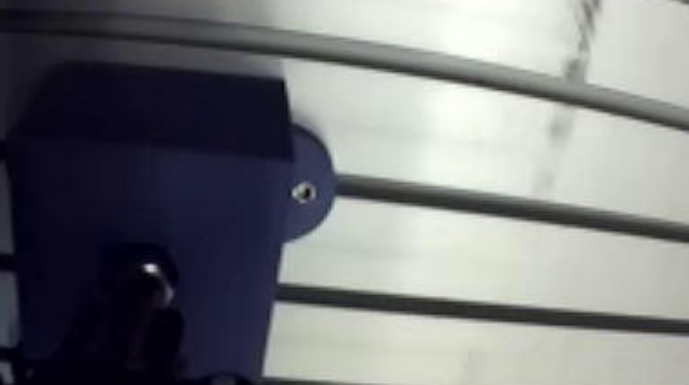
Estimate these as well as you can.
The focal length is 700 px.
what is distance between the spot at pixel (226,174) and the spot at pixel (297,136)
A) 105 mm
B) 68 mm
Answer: B)
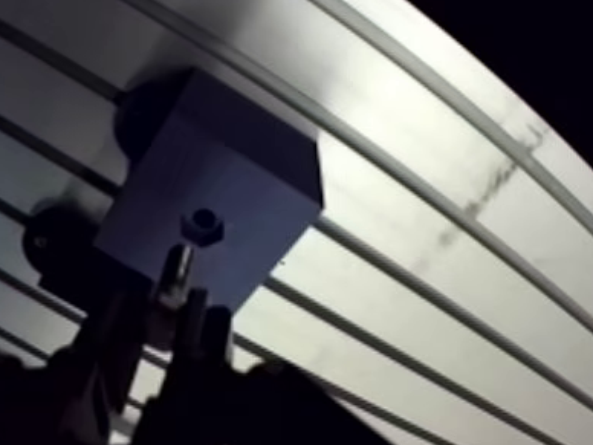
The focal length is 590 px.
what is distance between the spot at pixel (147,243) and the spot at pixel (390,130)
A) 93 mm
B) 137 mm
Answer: B)
